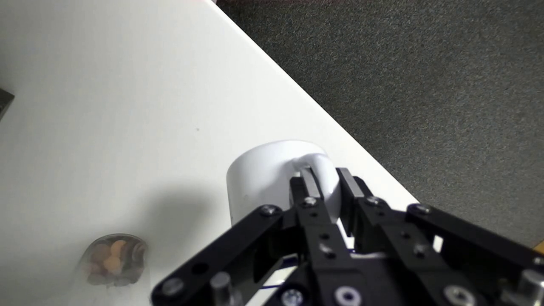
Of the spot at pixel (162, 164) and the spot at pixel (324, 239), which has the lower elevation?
The spot at pixel (162, 164).
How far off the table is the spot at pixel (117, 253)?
0.027 m.
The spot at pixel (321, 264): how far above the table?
0.255 m.
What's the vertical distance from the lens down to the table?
0.304 m.
